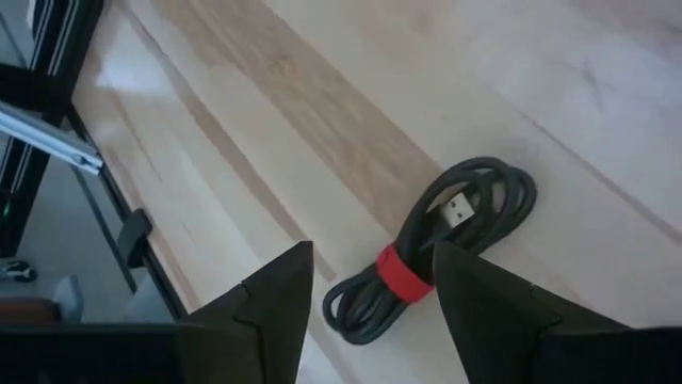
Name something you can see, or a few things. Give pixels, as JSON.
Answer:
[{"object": "coiled cable", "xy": [413, 237]}]

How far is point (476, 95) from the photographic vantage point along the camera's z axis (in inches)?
6.62

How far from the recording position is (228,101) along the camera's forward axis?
260mm

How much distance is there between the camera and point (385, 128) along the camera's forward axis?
0.636 ft

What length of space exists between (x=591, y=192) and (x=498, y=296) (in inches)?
4.18

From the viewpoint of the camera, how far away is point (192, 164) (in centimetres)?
28.4

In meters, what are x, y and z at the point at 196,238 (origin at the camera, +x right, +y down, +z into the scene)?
(-0.119, 0.036, 0.282)

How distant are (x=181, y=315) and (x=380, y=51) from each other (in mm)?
263

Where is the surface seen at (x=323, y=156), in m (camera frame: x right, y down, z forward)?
(-0.012, -0.024, 0.216)

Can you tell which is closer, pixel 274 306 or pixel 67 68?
pixel 274 306

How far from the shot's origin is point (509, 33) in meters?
0.16

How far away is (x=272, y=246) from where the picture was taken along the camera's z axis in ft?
0.79

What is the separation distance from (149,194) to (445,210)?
275mm

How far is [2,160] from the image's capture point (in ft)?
1.40

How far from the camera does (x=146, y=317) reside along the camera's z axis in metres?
0.32

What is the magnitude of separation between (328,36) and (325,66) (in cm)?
1.8

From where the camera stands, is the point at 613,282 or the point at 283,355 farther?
the point at 613,282

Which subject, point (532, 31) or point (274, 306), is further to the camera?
point (532, 31)
